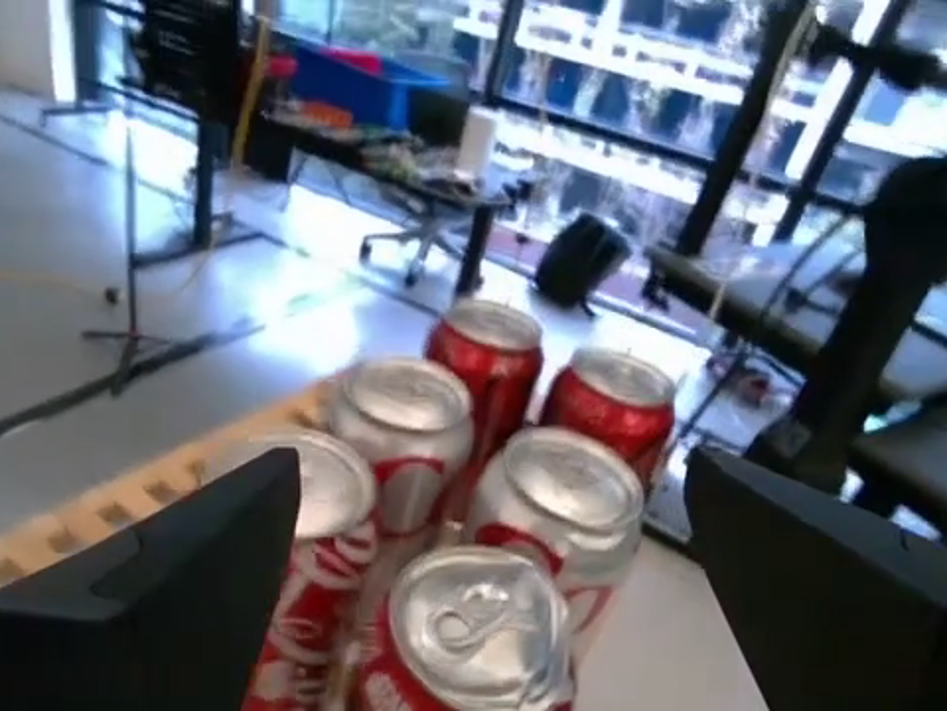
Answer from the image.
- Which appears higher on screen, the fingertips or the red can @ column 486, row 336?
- The red can @ column 486, row 336 is higher in the photo.
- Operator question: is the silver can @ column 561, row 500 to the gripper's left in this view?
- no
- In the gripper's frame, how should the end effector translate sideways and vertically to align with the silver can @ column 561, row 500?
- To line the gripper up with the silver can @ column 561, row 500 in its own frame, it should move 37 millimeters to the right and 68 millimeters down.
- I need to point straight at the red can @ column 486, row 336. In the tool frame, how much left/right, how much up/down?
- The alignment correction needed for the red can @ column 486, row 336 in the tool frame is 19 millimeters to the right and 43 millimeters down.
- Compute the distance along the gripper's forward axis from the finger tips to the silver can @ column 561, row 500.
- Along where the gripper points, the separation between its tips and the silver can @ column 561, row 500 is 99 millimeters.
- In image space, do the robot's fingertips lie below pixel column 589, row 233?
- Yes.
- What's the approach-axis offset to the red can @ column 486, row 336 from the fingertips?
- The axial distance from the jaws to the red can @ column 486, row 336 is 211 millimeters.
